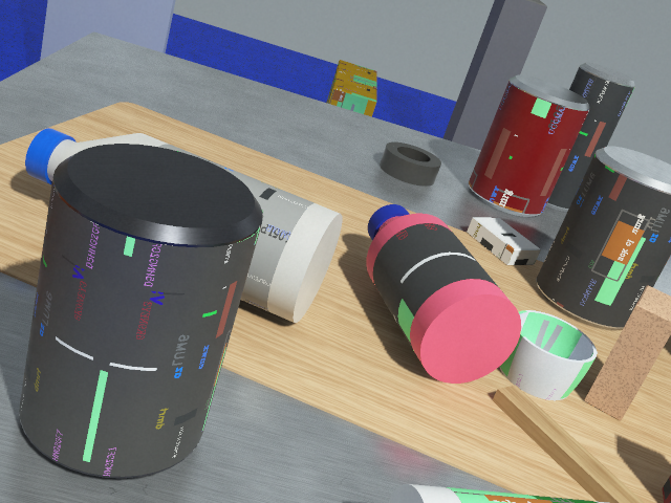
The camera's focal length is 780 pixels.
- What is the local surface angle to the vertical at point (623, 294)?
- Around 0°.
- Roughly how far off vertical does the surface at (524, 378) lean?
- Around 10°.
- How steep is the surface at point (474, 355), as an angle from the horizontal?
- Around 90°.
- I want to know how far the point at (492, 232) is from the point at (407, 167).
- Around 11.9 centimetres.
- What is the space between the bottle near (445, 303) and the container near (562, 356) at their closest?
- Around 0.7 centimetres.
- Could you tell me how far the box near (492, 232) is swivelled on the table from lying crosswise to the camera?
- Around 60°.
